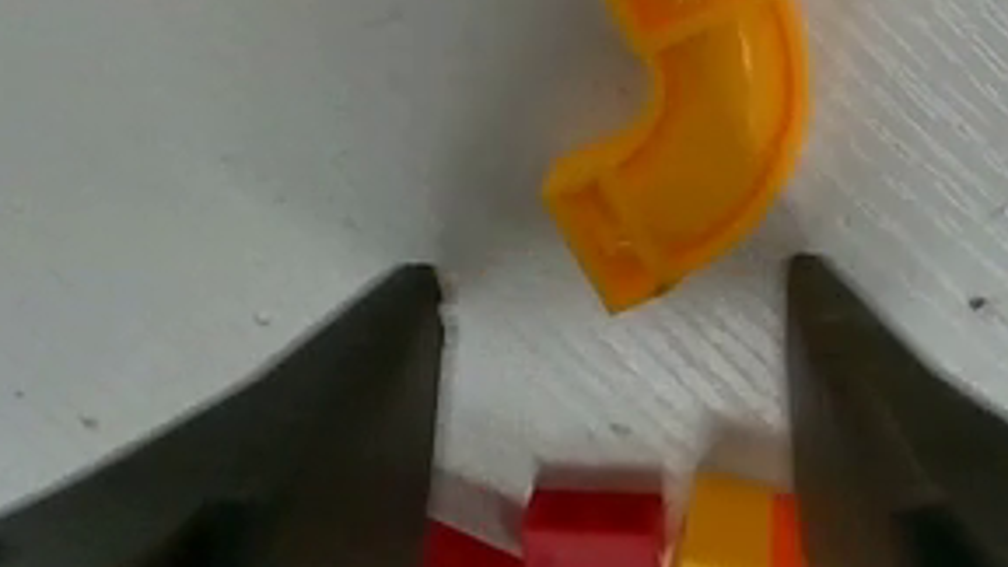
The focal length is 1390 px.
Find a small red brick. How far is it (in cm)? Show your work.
Position in the image: (582, 526)
Edges: (525, 541), (658, 547)
Size in the image = √((658 − 525)² + (547 − 541)²) = 133 px
Physical size ≈ 1.5 cm
Depth = focal length × physical size / size in the image = 1390 × 1.5 / 133 = 15.7 cm
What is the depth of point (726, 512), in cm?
15.6
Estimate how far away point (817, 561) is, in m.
0.130
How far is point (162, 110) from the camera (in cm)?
15.1
